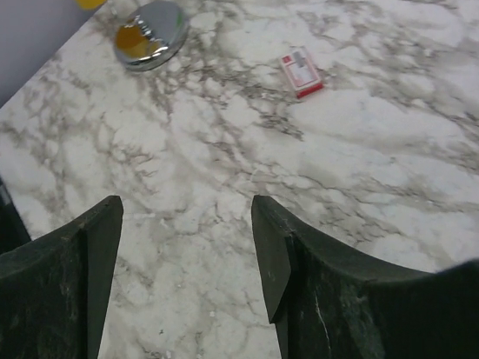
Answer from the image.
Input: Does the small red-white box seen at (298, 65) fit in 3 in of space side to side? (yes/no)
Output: yes
